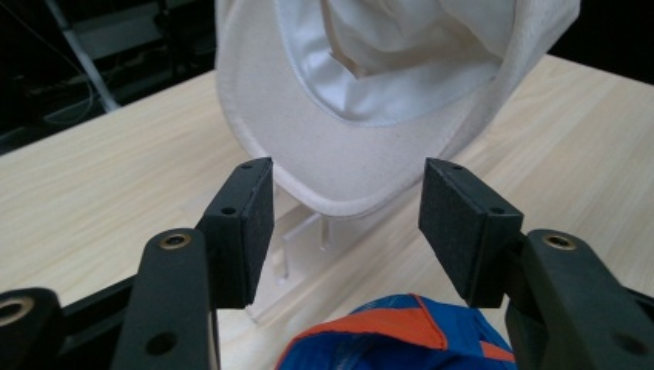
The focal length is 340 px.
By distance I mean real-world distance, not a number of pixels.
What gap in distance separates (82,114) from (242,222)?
5.978ft

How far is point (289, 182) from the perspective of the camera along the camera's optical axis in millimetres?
221

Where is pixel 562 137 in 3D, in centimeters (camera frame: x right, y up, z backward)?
(25.0, 5.0, -35.3)

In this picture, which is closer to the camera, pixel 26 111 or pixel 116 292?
pixel 116 292

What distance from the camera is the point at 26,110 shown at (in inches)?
49.24

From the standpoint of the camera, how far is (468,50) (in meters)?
0.17

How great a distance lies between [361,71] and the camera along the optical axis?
20.6cm

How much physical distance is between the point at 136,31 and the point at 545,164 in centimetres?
162.1

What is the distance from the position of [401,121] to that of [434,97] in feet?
0.07

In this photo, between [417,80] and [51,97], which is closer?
[417,80]

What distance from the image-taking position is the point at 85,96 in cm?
152.8

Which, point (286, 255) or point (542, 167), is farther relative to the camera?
point (542, 167)

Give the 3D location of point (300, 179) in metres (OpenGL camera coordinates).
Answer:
(-0.018, 0.004, -0.220)

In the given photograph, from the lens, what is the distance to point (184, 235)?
7.4 cm

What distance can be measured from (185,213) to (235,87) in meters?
0.14

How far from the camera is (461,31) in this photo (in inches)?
6.50

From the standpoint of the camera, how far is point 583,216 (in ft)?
0.93
